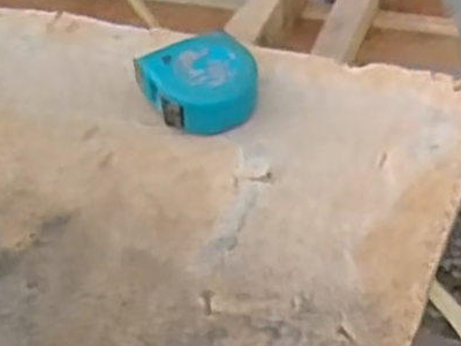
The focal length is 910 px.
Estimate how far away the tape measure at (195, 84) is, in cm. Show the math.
Endpoints: (136, 80), (258, 80)
True size ≈ 9.3 cm
Apparent size = 258 − 136 = 122 px
Distance = focal length × true size / apparent size = 910 × 9.3 / 122 = 69.4 cm
